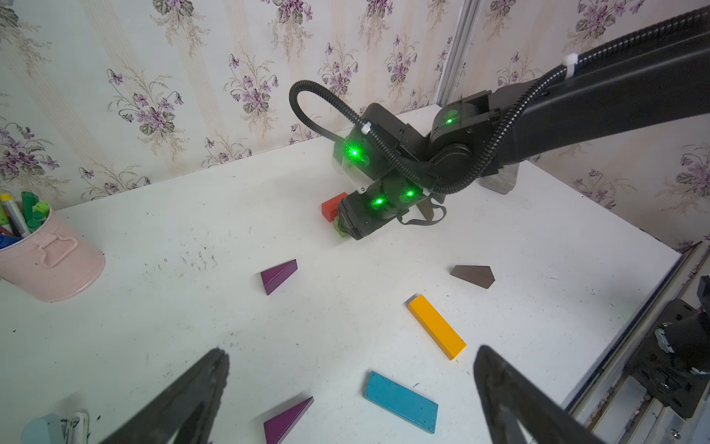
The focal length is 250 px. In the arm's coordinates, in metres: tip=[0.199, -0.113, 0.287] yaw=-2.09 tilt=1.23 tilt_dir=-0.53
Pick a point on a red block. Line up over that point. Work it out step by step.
Red block: pixel (329, 207)
Spot straight below the gripper: (341, 434)
Offset right in the image ≈ -0.034 m
Offset up in the image ≈ 0.326 m
Image right, in the arm's axes = (cos(yaw), sin(yaw)) = (cos(-2.09), sin(-2.09)) = (-0.496, -0.868)
Image up, in the arm's axes = (-sin(yaw), cos(yaw)) = (0.868, -0.496)
Move = offset right × image right + offset up × image up = -0.034 × (-0.496, -0.868) + 0.326 × (0.868, -0.496) = (0.300, -0.132) m
Goal = tip + move = (0.199, -0.113) + (0.300, -0.132) = (0.499, -0.245) m
Length of the move = √(0.300² + (-0.132)²) = 0.328 m
Already lined up (within 0.02 m)? 0.328 ≥ 0.02, so no
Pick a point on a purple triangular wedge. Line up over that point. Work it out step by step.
Purple triangular wedge: pixel (277, 427)
Spot straight below the gripper: (341, 434)
Offset right in the image ≈ -0.072 m
Offset up in the image ≈ 0.004 m
Image right, in the arm's axes = (cos(yaw), sin(yaw)) = (cos(-2.09), sin(-2.09)) = (-0.496, -0.868)
Image up, in the arm's axes = (-sin(yaw), cos(yaw)) = (0.868, -0.496)
Move = offset right × image right + offset up × image up = -0.072 × (-0.496, -0.868) + 0.004 × (0.868, -0.496) = (0.039, 0.061) m
Goal = tip + move = (0.199, -0.113) + (0.039, 0.061) = (0.238, -0.052) m
Length of the move = √(0.039² + 0.061²) = 0.072 m
Already lined up (within 0.02 m)? 0.072 ≥ 0.02, so no
